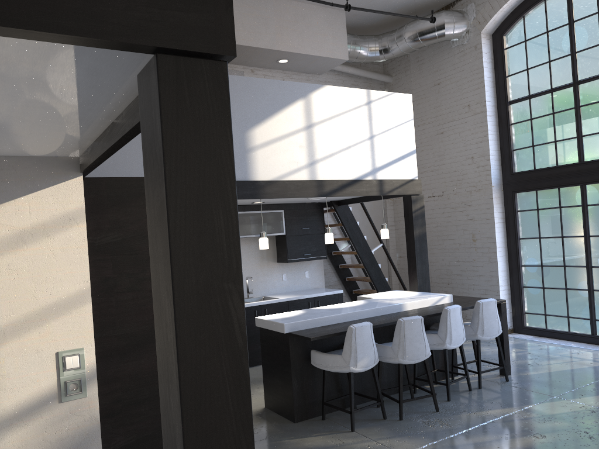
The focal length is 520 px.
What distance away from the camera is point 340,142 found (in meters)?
6.07

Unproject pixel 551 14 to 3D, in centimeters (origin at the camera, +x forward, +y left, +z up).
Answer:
(742, -361, 312)

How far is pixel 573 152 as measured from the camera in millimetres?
7268

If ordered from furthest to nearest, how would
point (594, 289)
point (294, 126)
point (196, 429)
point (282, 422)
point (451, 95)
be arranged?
point (451, 95)
point (594, 289)
point (294, 126)
point (282, 422)
point (196, 429)

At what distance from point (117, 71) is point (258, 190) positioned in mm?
4025

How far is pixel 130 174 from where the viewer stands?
15.8 feet

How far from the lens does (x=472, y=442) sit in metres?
4.24

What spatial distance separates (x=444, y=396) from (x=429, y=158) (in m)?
4.89

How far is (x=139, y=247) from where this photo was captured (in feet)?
9.60

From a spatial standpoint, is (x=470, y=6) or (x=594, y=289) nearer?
(x=594, y=289)

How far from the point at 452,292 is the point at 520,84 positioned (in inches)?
138

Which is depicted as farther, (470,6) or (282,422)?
(470,6)

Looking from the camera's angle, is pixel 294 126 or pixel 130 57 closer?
pixel 130 57

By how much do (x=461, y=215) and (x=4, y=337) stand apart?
24.4 feet

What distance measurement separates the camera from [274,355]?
17.1 ft

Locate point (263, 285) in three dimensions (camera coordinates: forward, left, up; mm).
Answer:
(8079, 560, -827)

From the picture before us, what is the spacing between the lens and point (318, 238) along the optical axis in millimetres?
8244

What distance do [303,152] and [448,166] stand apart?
153 inches

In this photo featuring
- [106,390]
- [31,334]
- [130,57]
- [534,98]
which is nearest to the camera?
[130,57]

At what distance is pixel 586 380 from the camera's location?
18.4 ft

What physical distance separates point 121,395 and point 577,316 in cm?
668

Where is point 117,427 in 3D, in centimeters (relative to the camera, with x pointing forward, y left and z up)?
(283, 99, -106)

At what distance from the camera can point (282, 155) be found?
5.65 metres
